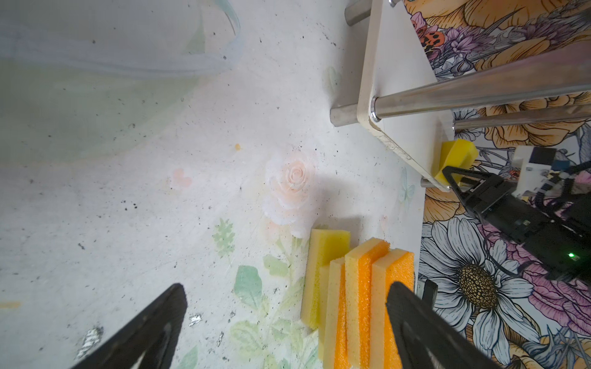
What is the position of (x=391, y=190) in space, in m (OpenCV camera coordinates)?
(0.229, 0.025, 0.466)

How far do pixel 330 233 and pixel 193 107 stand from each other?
0.696 ft

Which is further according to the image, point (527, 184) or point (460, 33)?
point (460, 33)

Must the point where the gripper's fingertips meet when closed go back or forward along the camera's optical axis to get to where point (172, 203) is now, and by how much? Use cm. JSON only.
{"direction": "forward", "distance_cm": 7.2}

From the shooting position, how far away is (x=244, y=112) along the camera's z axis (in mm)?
210

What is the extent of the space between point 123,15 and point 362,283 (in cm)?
28.9

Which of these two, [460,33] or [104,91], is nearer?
[104,91]

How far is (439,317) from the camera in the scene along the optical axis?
0.238 feet

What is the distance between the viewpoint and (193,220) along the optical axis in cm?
17.9

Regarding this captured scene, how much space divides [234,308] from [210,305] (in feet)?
0.091

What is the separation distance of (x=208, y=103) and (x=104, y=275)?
0.143 m

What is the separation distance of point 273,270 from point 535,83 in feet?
0.928

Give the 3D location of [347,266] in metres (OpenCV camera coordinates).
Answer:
(0.061, 0.086, 0.218)

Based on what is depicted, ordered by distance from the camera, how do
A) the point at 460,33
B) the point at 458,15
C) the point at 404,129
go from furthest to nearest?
the point at 460,33
the point at 458,15
the point at 404,129

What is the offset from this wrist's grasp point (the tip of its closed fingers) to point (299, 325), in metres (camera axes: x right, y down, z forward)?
(0.013, 0.131, 0.178)

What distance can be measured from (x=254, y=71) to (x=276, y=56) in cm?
3.8

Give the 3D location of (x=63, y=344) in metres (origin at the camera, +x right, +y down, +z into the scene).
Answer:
(-0.140, 0.097, 0.128)

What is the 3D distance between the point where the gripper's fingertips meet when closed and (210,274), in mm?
123

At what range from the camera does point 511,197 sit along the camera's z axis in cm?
34.6

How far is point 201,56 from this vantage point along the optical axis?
7.08 inches

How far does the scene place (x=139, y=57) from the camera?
15.0 cm

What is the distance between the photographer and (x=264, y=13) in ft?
0.733

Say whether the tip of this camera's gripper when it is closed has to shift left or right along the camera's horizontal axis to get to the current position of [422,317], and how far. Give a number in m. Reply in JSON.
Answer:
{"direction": "right", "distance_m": 0.047}

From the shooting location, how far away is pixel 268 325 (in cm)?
23.8

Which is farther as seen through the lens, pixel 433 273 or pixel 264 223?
pixel 433 273

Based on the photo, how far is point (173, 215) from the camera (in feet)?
0.553

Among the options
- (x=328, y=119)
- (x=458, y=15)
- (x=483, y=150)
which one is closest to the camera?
(x=328, y=119)
